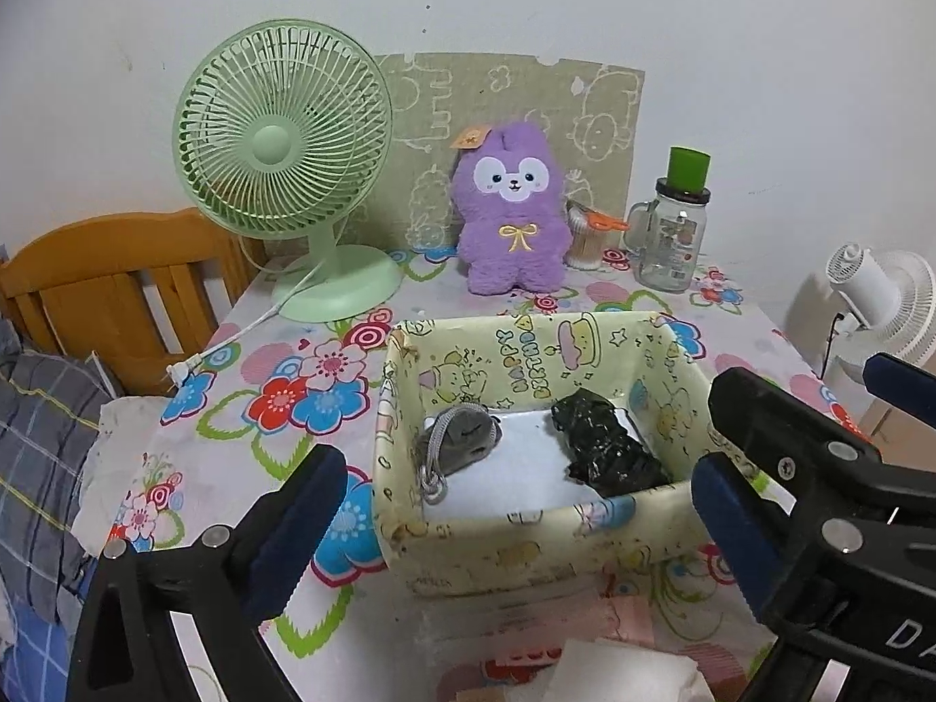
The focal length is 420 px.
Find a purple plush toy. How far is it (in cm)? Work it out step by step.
Position in the image: (512, 215)
Edge pixels: (458, 216), (565, 203)
Apparent size = √((565 - 458)² + (216 - 203)²) = 108 px
True size ≈ 13.2 cm
Distance from the camera = focal length × true size / apparent size = 420 × 13.2 / 108 = 51.3 cm
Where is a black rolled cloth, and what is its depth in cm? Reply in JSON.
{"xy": [607, 446], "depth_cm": 27.3}
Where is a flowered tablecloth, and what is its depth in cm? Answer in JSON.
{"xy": [295, 398], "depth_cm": 33.8}
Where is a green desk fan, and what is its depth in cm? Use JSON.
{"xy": [288, 174], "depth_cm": 30.6}
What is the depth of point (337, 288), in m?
0.455
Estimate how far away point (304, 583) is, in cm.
20.4
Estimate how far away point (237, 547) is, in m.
0.061
